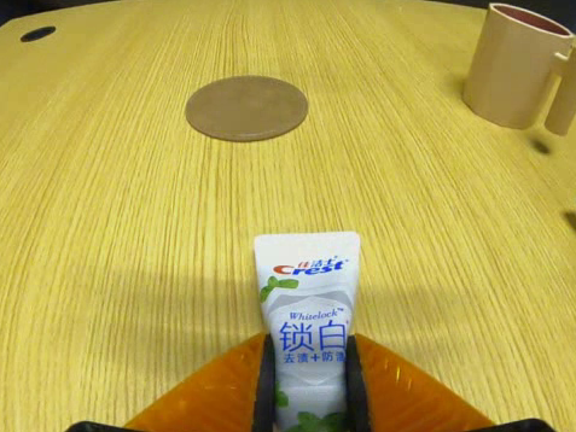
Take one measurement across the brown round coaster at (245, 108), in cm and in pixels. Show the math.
Physical size ~ 9.3 cm
Opposite edges: (186, 108), (307, 108)
Size in pixels = 307 - 186 = 121 px
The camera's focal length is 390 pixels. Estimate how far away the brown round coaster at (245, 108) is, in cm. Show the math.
Depth = focal length * physical size / size in pixels = 390 * 9.3 / 121 = 30.0 cm
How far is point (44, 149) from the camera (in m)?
0.229
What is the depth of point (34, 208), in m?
0.190
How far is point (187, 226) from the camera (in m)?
0.197
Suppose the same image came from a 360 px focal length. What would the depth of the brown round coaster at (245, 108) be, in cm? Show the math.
Depth = focal length * physical size / size in pixels = 360 * 9.3 / 121 = 27.7 cm
